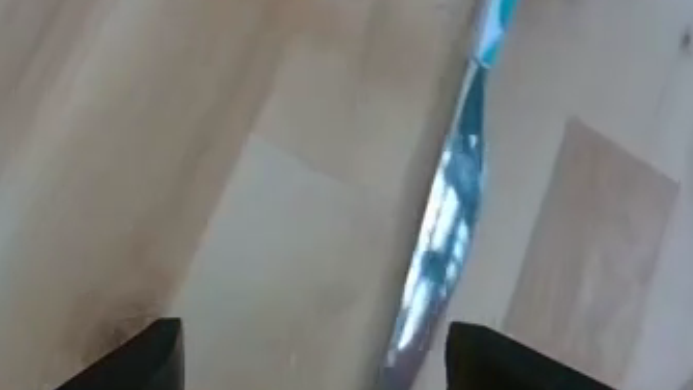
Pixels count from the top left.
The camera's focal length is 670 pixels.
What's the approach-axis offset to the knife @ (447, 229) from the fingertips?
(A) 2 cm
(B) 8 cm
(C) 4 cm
B
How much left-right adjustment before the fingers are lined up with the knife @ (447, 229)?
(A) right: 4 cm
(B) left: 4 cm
A
